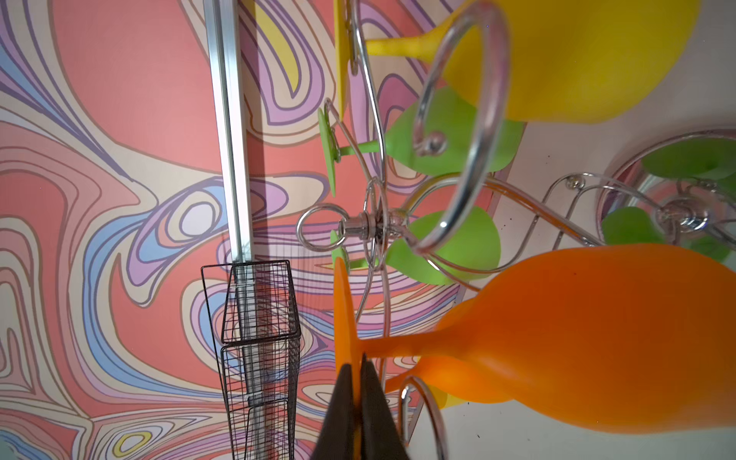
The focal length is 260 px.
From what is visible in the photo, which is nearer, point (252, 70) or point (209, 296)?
point (252, 70)

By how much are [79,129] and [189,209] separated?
0.490 feet

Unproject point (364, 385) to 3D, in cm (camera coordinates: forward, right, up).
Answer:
(7.9, 0.4, -4.5)

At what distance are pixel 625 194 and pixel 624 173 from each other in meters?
0.02

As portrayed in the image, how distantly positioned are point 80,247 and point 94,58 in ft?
0.86

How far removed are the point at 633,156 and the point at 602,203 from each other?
54mm

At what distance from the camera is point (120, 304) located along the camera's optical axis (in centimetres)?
45.3

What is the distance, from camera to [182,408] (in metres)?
0.60

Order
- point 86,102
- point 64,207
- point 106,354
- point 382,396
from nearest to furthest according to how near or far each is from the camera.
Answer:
point 382,396 → point 86,102 → point 64,207 → point 106,354

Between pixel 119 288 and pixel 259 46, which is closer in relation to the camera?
pixel 259 46

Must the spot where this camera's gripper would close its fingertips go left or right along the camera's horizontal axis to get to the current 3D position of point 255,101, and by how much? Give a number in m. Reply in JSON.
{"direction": "left", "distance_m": 0.132}

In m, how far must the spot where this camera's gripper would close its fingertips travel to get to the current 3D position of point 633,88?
0.19

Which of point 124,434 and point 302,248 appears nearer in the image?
point 302,248

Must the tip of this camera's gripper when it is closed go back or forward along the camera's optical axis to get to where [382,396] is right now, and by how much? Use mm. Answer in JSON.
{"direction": "back", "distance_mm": 20}

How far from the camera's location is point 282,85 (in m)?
0.35

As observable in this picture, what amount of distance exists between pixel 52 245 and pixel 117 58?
28.7 centimetres

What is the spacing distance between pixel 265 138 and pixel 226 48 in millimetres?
110

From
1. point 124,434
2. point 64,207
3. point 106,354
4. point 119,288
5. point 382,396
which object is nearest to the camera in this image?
point 382,396

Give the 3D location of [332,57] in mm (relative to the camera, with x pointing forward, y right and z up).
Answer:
(350, -27, 220)

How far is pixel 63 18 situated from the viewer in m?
0.28

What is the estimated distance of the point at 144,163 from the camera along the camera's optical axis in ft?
1.18

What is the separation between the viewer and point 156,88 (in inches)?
12.70

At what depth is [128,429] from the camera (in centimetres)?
59.1

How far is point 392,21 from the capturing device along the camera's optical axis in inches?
13.58

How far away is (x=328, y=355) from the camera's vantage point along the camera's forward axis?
630 millimetres

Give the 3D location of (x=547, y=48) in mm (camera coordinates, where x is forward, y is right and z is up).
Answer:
(128, 97, 85)

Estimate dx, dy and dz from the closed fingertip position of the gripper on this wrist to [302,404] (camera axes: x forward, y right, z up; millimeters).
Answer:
(599, -133, -389)
